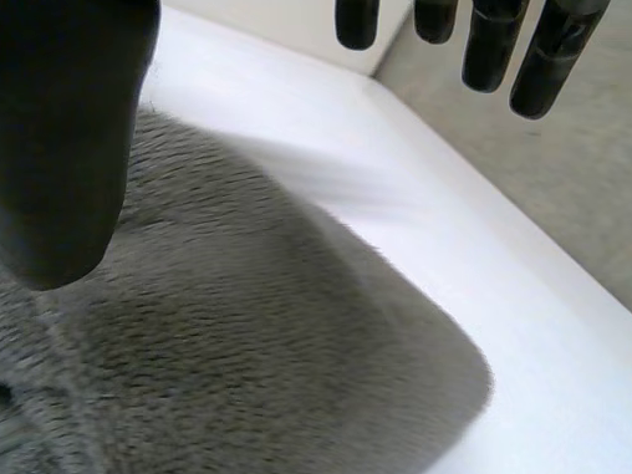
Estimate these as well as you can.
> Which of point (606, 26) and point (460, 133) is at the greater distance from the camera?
Point (460, 133)
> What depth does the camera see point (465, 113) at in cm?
81.5 cm
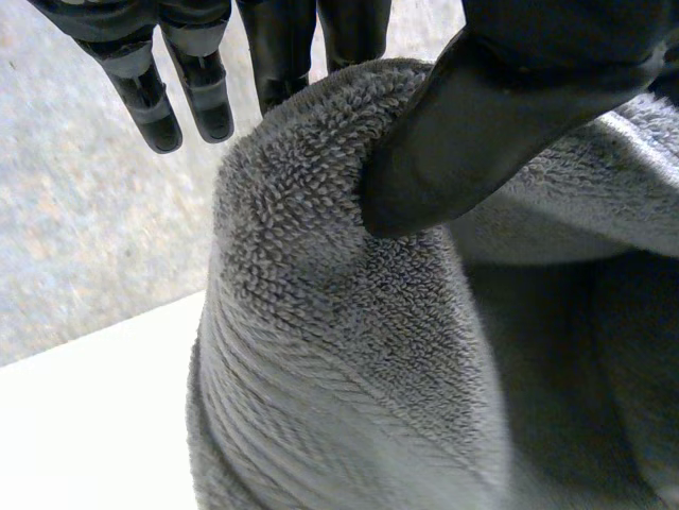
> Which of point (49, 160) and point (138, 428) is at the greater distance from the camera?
Point (49, 160)
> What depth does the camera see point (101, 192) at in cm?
59.8 cm
